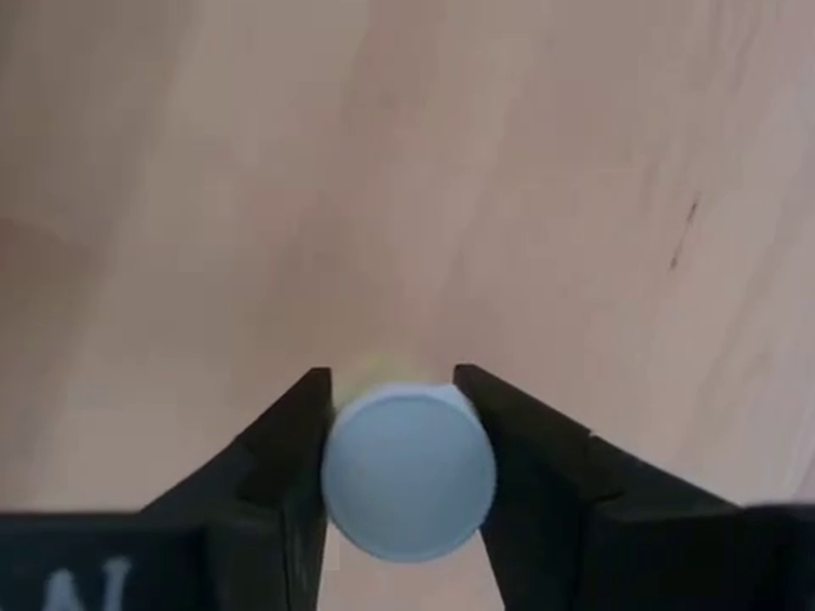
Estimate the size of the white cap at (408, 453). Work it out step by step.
Physical size ≈ 2.6 cm
Endpoints: (408, 384), (408, 560)
Size in the image = 560 - 384 = 176 px
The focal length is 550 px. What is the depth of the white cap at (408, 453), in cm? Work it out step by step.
Distance = focal length · physical size / size in the image = 550 · 2.6 / 176 = 8.1 cm
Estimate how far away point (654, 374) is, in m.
0.173
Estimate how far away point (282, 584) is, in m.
0.062
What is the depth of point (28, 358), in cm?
15.4
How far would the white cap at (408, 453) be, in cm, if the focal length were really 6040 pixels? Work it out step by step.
Distance = focal length · physical size / size in the image = 6040 · 2.6 / 176 = 89.2 cm
